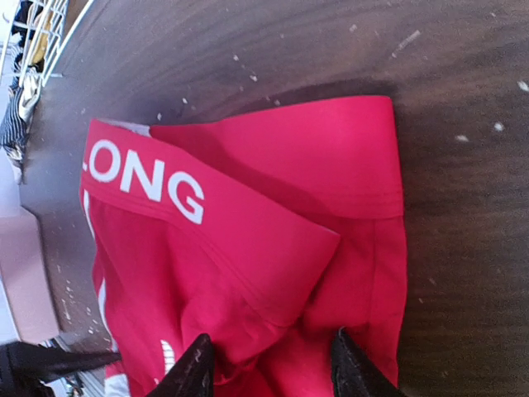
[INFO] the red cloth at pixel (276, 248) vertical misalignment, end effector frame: up by 4 cm
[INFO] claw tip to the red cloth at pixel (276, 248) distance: 4 cm
